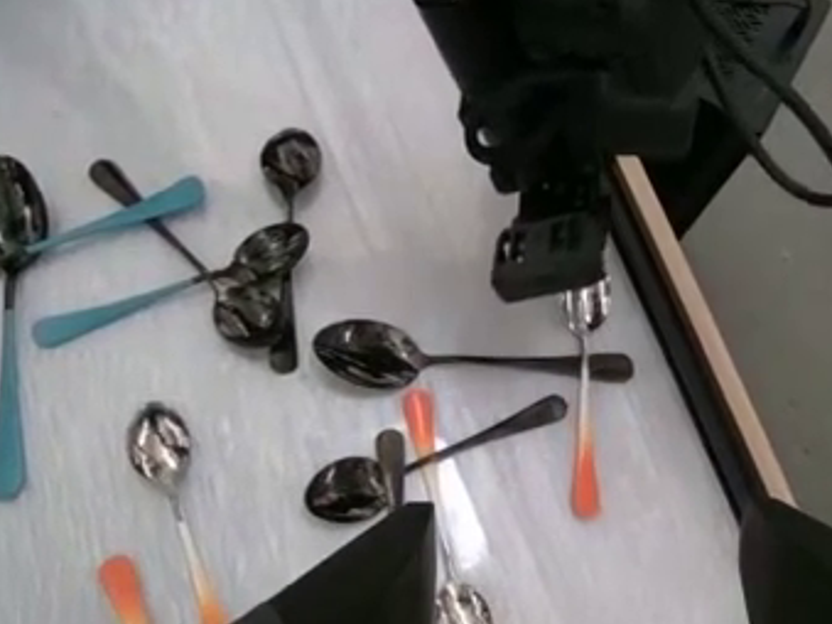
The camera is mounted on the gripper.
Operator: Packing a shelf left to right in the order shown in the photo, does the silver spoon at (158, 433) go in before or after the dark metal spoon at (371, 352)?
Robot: before
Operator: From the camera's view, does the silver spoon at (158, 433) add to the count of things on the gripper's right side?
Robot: no
